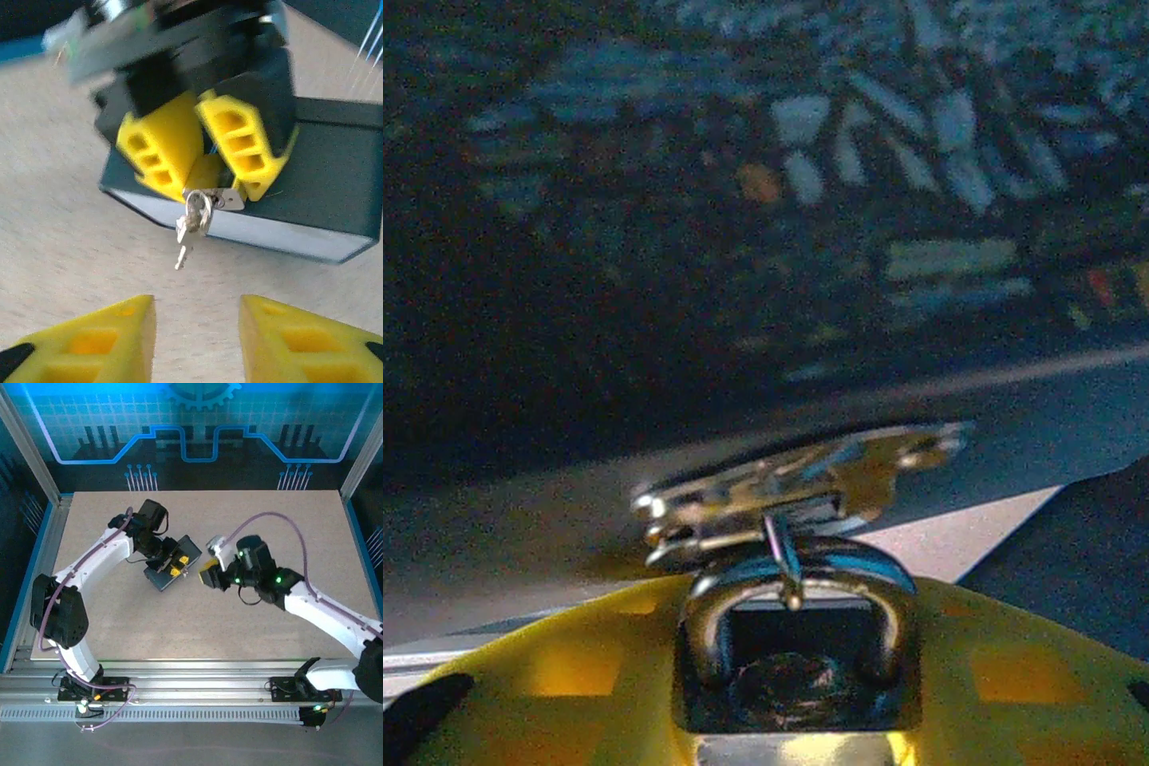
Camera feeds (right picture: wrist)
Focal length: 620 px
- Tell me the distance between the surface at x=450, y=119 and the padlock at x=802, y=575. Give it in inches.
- About 2.2 inches.
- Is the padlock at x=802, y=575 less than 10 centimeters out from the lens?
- Yes.
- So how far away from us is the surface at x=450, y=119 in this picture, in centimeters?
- About 5.0 centimeters.
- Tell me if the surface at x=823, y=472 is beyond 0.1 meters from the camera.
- No.
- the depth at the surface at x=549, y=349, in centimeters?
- About 5.2 centimeters.
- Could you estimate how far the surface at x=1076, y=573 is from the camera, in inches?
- About 26.0 inches.
